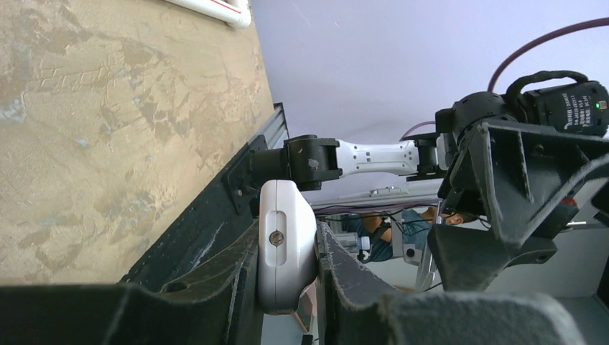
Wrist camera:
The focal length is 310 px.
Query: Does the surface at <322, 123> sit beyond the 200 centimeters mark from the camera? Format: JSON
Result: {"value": false}
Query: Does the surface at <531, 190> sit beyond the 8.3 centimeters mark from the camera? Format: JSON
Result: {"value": true}
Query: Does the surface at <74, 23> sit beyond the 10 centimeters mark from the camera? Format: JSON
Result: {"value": true}
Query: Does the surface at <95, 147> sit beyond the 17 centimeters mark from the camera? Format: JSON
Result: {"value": true}
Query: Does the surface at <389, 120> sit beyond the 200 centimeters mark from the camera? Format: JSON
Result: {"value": false}
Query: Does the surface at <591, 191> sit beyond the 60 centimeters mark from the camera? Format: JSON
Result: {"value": false}
